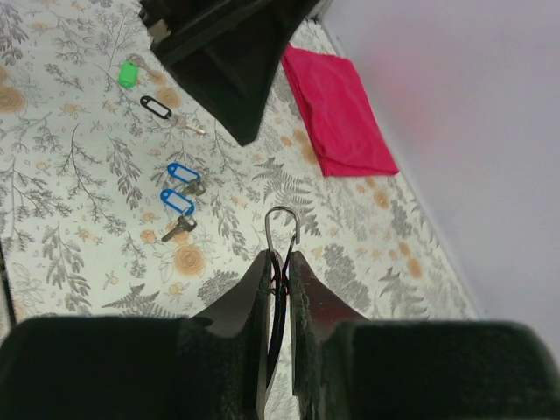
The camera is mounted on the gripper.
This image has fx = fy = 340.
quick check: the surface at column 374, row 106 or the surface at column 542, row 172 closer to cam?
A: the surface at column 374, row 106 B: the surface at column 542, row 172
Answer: B
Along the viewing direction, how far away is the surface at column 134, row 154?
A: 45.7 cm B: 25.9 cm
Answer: A
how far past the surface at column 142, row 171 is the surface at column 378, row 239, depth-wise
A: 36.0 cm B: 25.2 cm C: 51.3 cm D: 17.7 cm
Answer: D
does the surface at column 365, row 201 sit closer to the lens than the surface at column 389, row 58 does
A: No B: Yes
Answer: B
